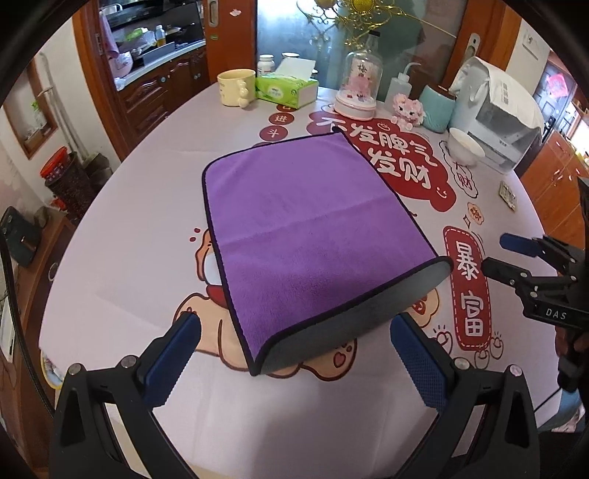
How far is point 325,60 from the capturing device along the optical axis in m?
0.519

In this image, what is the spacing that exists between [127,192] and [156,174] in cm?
6.5

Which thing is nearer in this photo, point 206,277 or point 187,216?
point 206,277

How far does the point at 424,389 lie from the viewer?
68mm

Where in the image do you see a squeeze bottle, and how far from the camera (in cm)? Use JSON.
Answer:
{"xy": [399, 88], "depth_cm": 45.2}

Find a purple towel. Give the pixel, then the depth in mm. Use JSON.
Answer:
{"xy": [306, 228], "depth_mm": 295}

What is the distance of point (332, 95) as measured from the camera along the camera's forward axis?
535mm

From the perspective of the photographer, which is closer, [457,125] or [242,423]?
[242,423]

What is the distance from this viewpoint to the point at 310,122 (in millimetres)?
442

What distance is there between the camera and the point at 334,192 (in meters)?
0.331

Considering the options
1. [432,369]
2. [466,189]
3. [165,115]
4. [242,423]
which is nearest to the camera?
[432,369]

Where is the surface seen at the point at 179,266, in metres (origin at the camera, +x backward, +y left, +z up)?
(-0.262, 0.143, -0.022)

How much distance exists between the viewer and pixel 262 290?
25.1 centimetres

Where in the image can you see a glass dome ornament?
[359, 87]

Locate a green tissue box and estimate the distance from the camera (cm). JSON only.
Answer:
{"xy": [287, 88], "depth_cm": 42.9}

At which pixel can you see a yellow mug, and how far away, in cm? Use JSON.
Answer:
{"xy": [236, 88], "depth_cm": 41.3}

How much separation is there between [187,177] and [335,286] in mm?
292

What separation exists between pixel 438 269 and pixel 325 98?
52.6cm

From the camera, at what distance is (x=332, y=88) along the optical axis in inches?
23.45

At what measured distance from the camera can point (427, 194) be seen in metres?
0.359

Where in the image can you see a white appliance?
(501, 118)

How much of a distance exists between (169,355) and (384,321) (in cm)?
23.3

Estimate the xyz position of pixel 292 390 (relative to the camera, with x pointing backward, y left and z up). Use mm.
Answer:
(-204, 1, -146)
